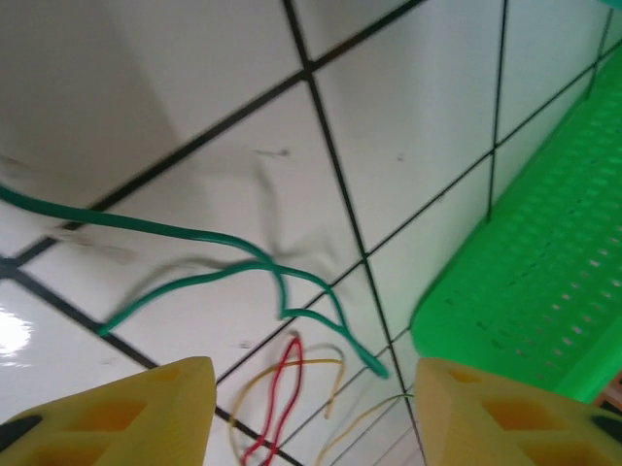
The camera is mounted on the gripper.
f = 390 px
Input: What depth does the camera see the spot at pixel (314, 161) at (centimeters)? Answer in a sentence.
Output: The camera is separated from the spot at pixel (314, 161) by 14.1 cm.
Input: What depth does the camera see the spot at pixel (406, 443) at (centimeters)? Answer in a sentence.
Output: The camera is separated from the spot at pixel (406, 443) by 42.9 cm.
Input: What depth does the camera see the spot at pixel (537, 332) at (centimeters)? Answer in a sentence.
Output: The camera is separated from the spot at pixel (537, 332) by 19.3 cm.
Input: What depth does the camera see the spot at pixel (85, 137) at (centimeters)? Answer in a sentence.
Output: The camera is separated from the spot at pixel (85, 137) by 9.3 cm.
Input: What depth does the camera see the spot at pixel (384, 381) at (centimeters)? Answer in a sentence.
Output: The camera is separated from the spot at pixel (384, 381) by 29.0 cm.
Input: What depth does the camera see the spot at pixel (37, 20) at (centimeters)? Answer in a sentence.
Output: The camera is separated from the spot at pixel (37, 20) by 7.8 cm.
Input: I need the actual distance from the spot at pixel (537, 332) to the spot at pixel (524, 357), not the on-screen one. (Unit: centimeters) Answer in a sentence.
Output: The spot at pixel (537, 332) and the spot at pixel (524, 357) are 1.5 cm apart.
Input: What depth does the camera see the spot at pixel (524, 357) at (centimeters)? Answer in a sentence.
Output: The spot at pixel (524, 357) lies at roughly 19.2 cm from the camera.
